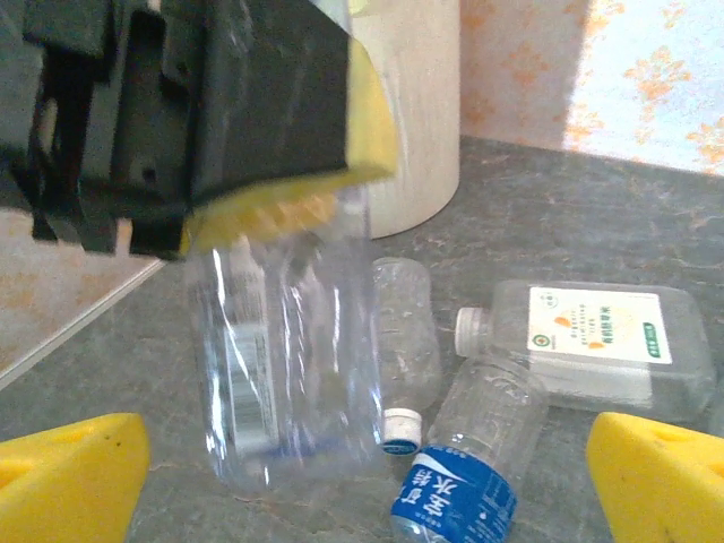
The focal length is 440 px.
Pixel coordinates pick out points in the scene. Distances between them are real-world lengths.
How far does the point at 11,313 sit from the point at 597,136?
742 millimetres

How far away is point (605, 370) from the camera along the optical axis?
0.285 metres

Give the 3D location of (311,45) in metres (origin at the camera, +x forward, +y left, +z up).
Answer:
(0.107, 0.013, 0.054)

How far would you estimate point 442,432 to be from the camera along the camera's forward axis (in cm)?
27.6

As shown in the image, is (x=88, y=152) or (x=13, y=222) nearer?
(x=88, y=152)

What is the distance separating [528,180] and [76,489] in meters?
0.536

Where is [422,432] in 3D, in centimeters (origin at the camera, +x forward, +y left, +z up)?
(33.0, -4.2, -12.3)

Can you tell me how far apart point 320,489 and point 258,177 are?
0.287 m

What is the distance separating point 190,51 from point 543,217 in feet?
1.454

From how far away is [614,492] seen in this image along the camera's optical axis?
0.085 m

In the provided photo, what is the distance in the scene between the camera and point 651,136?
491 millimetres

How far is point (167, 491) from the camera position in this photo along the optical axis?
0.340 meters

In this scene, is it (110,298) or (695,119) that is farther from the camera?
(110,298)

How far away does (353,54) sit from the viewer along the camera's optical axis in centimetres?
11.3

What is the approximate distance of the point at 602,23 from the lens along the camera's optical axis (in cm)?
45.4

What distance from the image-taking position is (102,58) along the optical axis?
0.086 metres

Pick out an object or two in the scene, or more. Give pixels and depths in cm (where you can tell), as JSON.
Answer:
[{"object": "bin", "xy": [413, 113], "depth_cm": 41.5}, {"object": "small bottles", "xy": [484, 421], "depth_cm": 27.1}, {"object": "big bottle", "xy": [283, 362]}]

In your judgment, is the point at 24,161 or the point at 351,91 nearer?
the point at 24,161
